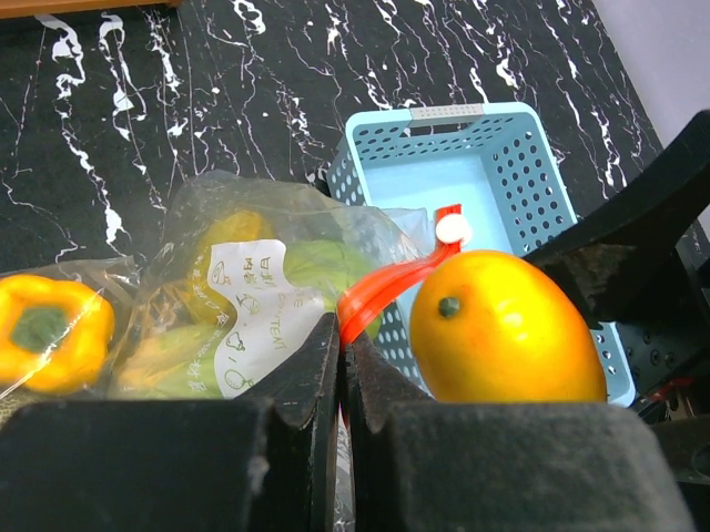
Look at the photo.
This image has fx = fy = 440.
In this image, the depth of the point at (597, 311) is roughly 192 mm.
The nearer to the camera, of the point at (463, 151) and the point at (217, 176), is the point at (217, 176).
The z-distance from the camera to the point at (372, 77) is 465 mm.
Of the point at (293, 135) and the point at (399, 380), the lower depth value goes to the point at (399, 380).
The point at (244, 36) sits 421 mm from the camera.
